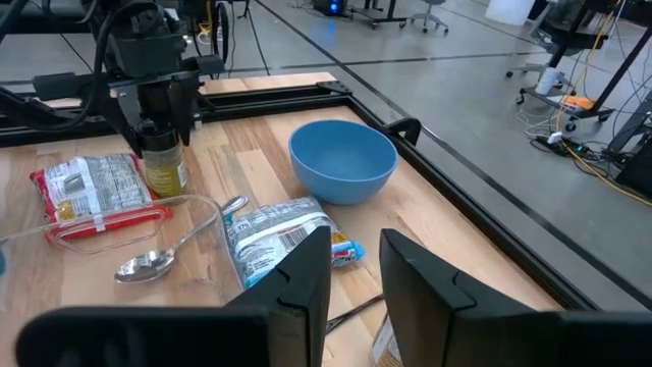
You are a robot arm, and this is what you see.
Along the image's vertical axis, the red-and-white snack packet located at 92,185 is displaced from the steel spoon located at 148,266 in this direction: up.
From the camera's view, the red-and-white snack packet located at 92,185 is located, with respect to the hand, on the left.
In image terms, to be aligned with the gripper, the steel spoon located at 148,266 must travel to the right.
